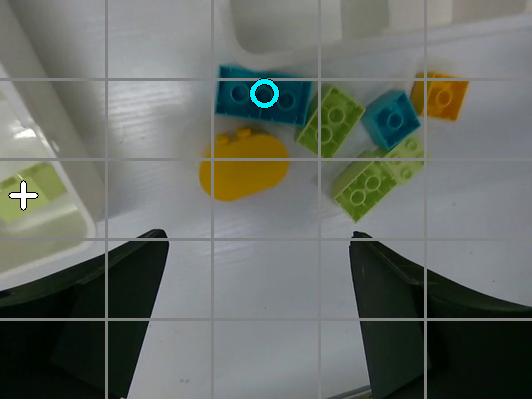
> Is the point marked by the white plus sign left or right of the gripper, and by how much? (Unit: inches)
left by 5.8 inches
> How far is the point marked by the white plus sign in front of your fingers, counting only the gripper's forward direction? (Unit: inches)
around 1.9 inches
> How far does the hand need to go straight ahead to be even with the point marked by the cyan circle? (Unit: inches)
around 4.5 inches
